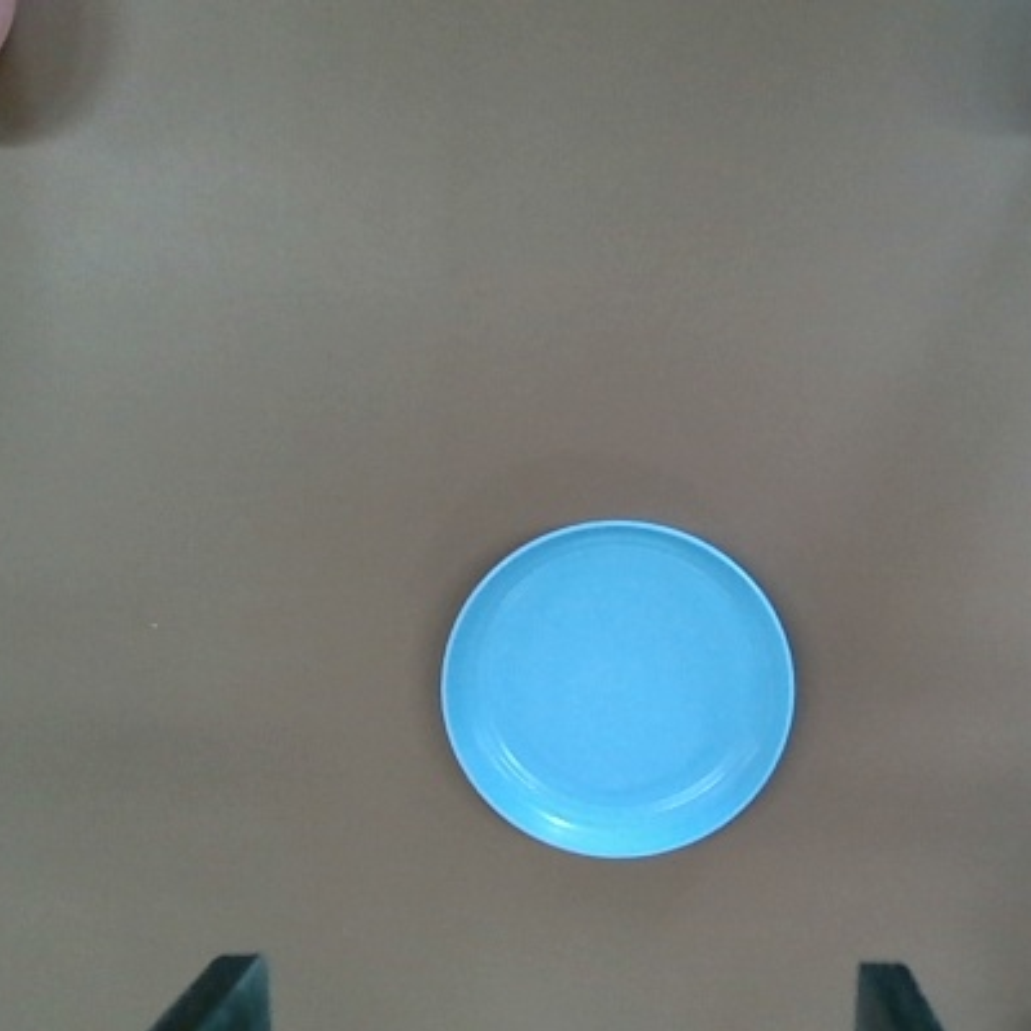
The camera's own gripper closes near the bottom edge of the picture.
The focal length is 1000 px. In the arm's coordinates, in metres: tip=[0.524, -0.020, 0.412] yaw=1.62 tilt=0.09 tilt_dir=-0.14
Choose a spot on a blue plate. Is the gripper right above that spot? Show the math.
Blue plate: pixel (617, 668)
Spot straight below the gripper: (623, 581)
Gap right in the image ≈ -0.005 m
Gap up in the image ≈ -0.052 m
Image right, in the arm's axes = (cos(yaw), sin(yaw)) = (cos(1.62), sin(1.62)) = (-0.049, 0.999)
Image up, in the arm's axes = (-sin(yaw), cos(yaw)) = (-0.999, -0.049)
Move = gap right × image right + gap up × image up = -0.005 × (-0.049, 0.999) + (-0.052) × (-0.999, -0.049) = (0.052, -0.002) m
New position = tip + move = (0.524, -0.020) + (0.052, -0.002) = (0.576, -0.022) m
Length of the move = √(0.052² + (-0.002)²) = 0.052 m
Lined up (within 0.02 m)? 0.052 ≥ 0.02, so no
